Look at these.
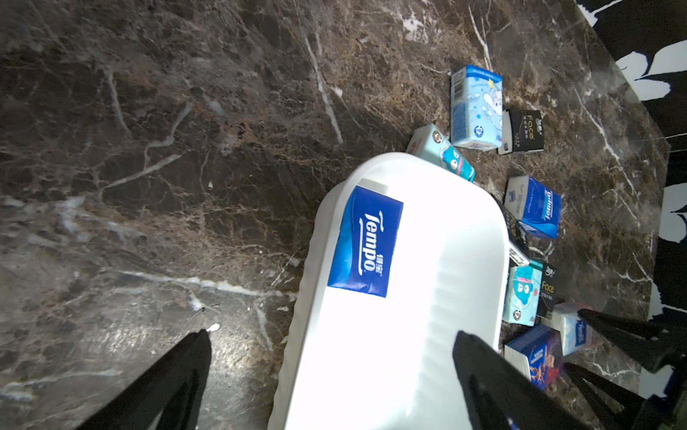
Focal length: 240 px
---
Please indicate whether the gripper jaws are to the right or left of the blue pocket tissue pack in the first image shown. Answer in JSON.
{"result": "left"}
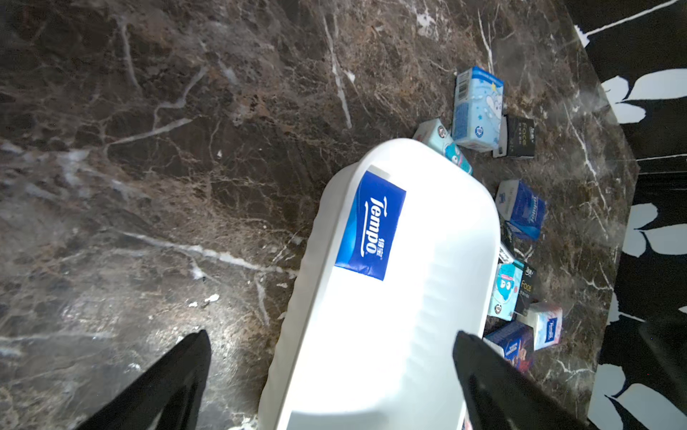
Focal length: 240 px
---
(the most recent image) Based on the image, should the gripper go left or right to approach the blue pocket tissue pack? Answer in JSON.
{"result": "right"}
